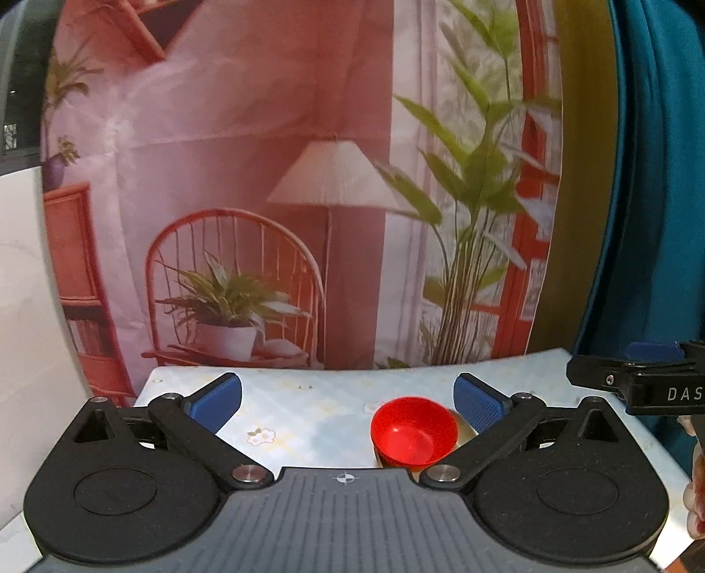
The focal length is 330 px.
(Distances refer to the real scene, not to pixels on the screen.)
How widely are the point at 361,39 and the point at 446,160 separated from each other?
288mm

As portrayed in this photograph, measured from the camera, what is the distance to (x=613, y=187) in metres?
0.63

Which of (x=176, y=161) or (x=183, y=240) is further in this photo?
(x=183, y=240)

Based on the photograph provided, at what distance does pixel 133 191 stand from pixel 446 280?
27.09 inches

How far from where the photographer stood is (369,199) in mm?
597

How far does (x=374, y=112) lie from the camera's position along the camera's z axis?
0.53m

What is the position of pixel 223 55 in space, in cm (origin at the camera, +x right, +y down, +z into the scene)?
(-23.4, -46.3, 47.2)

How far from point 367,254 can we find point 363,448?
0.36 metres

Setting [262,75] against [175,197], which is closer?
[262,75]

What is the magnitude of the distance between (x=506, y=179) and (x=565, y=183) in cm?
21.2

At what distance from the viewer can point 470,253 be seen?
641 millimetres

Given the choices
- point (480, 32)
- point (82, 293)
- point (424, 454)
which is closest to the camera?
point (424, 454)

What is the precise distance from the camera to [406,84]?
510 mm

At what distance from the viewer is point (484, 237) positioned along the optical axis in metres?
0.63

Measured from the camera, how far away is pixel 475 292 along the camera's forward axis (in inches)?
26.50

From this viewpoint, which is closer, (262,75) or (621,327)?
(262,75)

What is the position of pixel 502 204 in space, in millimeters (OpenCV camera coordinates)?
(317, -190, 601)

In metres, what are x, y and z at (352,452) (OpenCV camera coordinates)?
(0.010, 0.229, 0.453)

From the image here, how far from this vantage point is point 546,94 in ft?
1.65

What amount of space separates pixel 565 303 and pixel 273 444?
79.2cm

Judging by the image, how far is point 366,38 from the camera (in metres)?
0.47

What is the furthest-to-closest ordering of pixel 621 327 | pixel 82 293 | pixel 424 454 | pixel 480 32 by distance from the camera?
1. pixel 82 293
2. pixel 621 327
3. pixel 480 32
4. pixel 424 454

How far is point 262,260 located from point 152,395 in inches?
13.65
